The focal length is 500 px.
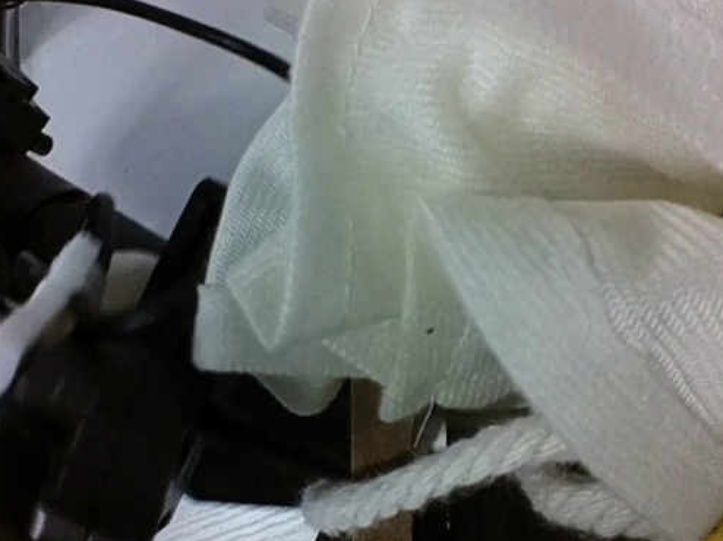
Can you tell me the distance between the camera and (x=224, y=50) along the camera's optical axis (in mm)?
282

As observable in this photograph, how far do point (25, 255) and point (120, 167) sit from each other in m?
0.17

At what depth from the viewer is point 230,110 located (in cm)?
27.1

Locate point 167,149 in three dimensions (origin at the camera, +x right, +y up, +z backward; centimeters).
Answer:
(-11.4, 7.1, -27.6)

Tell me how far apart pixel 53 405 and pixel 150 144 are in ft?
0.84

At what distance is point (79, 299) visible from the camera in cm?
7.6

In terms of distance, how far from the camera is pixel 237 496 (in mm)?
117

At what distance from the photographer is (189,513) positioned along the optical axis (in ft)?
0.74

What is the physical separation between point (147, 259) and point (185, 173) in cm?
16.0

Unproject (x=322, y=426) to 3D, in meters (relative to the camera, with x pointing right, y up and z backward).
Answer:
(-0.010, -0.039, -0.122)

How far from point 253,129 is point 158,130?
0.07m

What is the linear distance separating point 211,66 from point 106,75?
92 mm

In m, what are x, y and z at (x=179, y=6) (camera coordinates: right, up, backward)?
(-0.129, 0.185, -0.305)

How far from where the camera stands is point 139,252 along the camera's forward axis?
0.13 m

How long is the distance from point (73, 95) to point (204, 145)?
0.14 meters

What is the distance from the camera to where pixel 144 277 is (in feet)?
0.39

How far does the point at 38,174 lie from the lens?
5.76 inches

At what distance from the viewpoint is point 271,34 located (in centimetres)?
27.7
